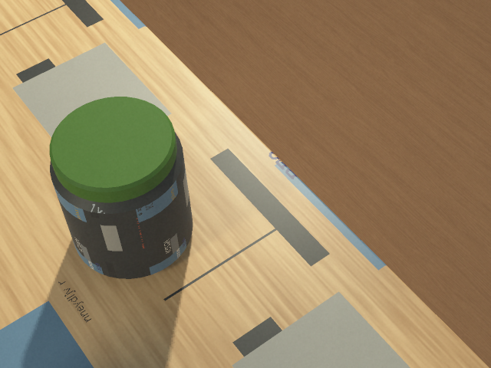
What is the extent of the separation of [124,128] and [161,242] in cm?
8.4

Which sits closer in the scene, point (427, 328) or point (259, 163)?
point (427, 328)

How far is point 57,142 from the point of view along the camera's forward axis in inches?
20.96

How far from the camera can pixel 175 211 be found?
555 millimetres

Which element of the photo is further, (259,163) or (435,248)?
(435,248)

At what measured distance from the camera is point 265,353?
552 mm

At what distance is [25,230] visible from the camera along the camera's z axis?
62.0 cm

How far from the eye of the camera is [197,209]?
24.70 inches

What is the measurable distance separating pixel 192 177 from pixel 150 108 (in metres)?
0.110

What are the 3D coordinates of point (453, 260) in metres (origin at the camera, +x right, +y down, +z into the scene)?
(0.420, 0.154, 1.648)

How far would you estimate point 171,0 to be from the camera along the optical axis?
2.167 metres

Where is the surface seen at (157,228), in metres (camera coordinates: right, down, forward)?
(-0.059, 0.030, 0.550)

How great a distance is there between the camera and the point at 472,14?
6.883ft

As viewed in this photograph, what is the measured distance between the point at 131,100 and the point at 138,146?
1.62 inches

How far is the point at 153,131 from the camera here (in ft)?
1.759

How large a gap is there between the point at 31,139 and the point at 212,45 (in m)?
1.417

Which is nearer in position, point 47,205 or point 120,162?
point 120,162
